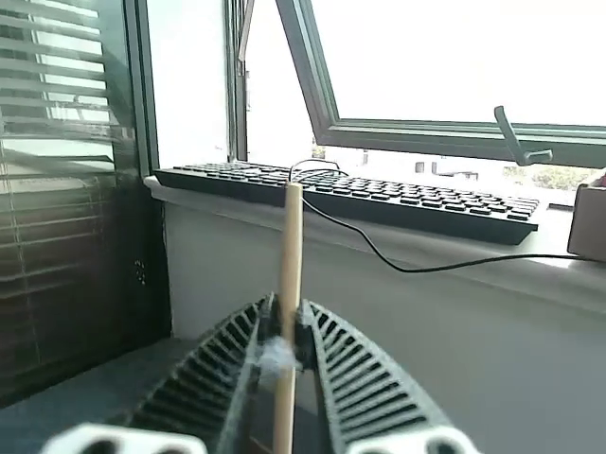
**What's the distance to the spot at <126, 65> from the camera position?
A) 23.1 in
B) 44.7 in
C) 12.0 in**
A

**Depth of the spot at <432, 140> from the viewer?
A) 28.8 in
B) 8.3 in
C) 4.4 in
D) 15.4 in**
A

**What distance is the spot at <298, 50> from the camera at?
A) 14.7 in
B) 30.4 in**
B

**What's the camera depth reading for the spot at <402, 135>?
A) 51.0 in
B) 29.9 in**
B

